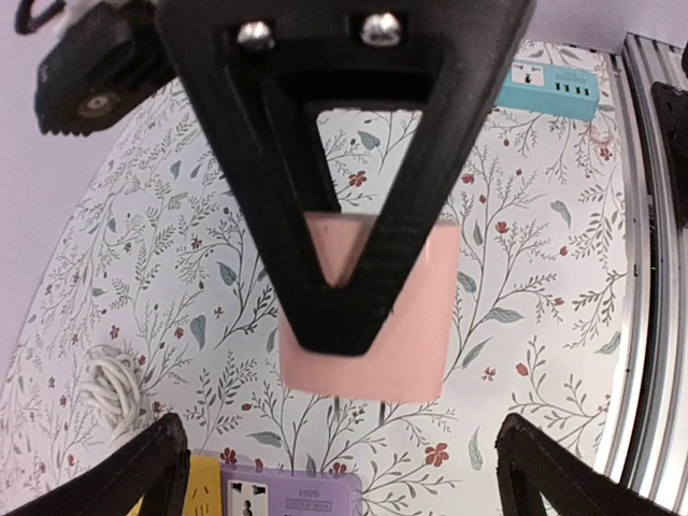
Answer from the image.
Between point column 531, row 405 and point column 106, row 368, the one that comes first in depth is point column 531, row 405.
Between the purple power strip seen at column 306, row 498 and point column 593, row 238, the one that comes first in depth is the purple power strip seen at column 306, row 498.
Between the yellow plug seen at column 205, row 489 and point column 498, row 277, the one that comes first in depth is the yellow plug seen at column 205, row 489.
